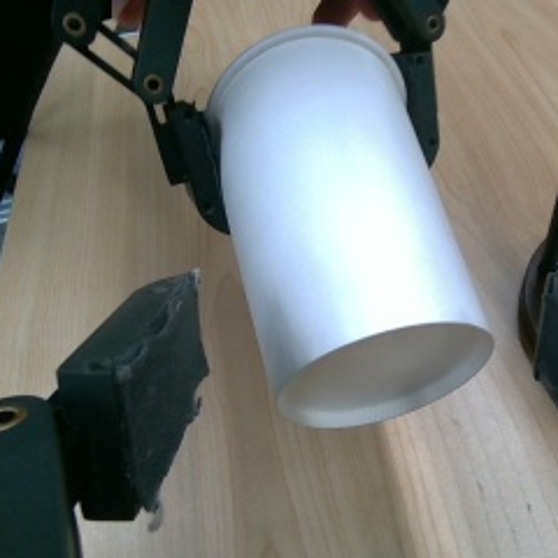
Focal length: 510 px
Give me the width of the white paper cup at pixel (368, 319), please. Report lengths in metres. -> About 0.052m.
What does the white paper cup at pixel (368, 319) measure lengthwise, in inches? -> 4.2in.
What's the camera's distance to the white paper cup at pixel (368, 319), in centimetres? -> 10.1cm or so.
